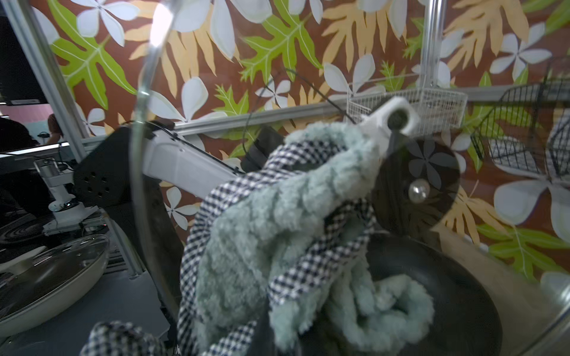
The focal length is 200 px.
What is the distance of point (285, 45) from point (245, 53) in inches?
4.34

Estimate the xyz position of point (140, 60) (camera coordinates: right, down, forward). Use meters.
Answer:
(-0.359, -0.273, 0.502)

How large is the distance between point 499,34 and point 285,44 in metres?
0.503

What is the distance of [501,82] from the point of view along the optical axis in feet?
1.551

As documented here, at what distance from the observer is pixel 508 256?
525 millimetres

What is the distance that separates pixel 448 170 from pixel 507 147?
578 millimetres

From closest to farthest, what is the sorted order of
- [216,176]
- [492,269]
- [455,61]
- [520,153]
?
1. [216,176]
2. [520,153]
3. [492,269]
4. [455,61]

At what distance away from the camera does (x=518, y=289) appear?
1.471ft

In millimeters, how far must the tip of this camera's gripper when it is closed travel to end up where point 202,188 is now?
225

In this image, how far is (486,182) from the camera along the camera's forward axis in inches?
21.53

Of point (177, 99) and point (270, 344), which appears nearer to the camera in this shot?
point (270, 344)

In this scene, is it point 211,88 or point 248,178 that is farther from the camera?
point 211,88

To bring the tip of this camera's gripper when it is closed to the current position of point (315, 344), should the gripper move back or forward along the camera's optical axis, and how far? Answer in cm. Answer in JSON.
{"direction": "back", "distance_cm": 3.5}

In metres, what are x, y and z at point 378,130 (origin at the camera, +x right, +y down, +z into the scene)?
(0.099, -0.045, 0.210)

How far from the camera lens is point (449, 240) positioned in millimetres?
613

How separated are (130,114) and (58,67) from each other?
0.540ft

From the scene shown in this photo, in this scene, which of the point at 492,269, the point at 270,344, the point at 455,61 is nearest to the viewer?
the point at 270,344

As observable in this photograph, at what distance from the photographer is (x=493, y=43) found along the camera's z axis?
47.4cm

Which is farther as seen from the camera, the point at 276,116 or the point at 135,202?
the point at 276,116

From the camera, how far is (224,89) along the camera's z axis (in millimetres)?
555

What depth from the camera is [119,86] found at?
51.0 cm

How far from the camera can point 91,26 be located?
1.525 ft

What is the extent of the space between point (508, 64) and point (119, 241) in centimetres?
109.6

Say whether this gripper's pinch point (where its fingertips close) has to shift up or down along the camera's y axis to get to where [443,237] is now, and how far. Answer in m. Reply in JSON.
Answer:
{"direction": "down", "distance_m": 0.126}

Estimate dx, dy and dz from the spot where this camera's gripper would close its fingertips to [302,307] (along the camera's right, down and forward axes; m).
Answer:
(0.005, -0.016, -0.038)

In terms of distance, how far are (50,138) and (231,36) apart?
2.030 feet

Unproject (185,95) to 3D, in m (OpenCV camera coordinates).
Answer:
(-0.265, -0.208, 0.542)
